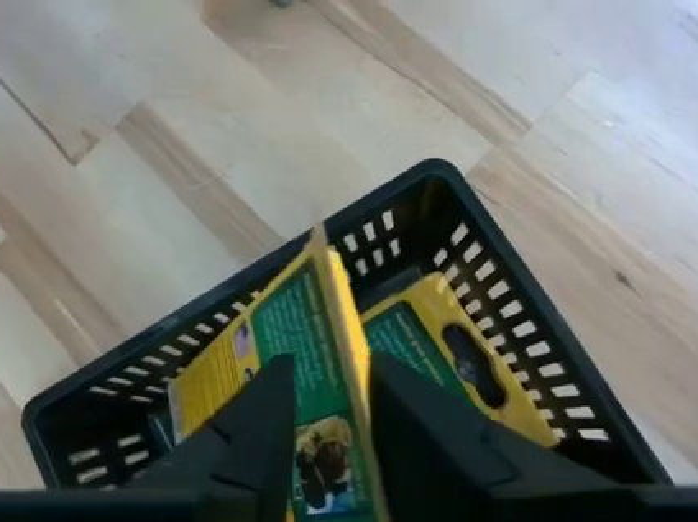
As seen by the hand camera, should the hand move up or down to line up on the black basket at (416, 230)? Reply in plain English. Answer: Needs to go up.
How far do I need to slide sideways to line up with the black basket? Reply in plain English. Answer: 31mm to the right, approximately.
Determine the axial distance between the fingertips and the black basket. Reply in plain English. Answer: Around 78mm forward.
